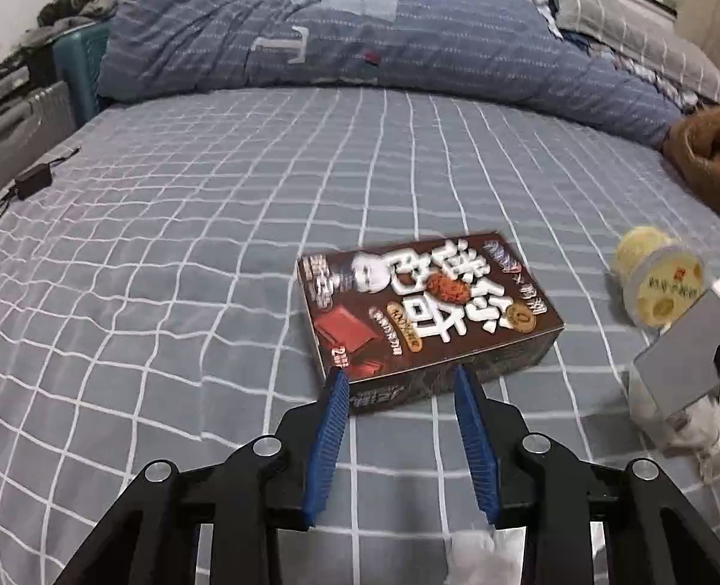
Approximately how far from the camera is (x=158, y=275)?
27.8 cm

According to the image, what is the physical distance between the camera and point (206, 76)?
2.273 ft

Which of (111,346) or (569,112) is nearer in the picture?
(111,346)

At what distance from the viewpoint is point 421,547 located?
0.149 metres

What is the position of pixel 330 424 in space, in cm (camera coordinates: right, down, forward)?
(-0.8, 3.4, 9.3)

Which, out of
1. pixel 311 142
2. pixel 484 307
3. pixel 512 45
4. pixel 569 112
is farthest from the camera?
pixel 569 112

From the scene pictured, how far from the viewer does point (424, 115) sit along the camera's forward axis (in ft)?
2.032

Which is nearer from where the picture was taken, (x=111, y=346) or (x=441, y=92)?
(x=111, y=346)

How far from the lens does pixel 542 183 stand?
444 mm

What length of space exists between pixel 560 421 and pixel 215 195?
0.385 m

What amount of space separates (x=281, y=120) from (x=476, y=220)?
404mm

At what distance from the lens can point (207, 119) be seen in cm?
59.1

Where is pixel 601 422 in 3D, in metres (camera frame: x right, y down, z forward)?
(0.157, 0.087, 0.195)

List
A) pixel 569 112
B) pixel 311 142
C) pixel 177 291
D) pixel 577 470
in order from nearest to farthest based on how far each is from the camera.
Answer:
pixel 577 470
pixel 177 291
pixel 311 142
pixel 569 112

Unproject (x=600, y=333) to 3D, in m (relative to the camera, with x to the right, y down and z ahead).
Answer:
(0.189, 0.034, 0.248)

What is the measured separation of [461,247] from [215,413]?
0.187 metres

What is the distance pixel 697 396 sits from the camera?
0.372ft

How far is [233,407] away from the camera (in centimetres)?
19.8

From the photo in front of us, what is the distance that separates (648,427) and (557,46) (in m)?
0.817

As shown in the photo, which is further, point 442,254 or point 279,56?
point 279,56

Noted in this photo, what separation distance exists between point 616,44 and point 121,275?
3.616 ft

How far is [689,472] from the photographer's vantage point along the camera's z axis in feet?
0.498

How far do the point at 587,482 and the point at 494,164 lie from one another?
49.7cm
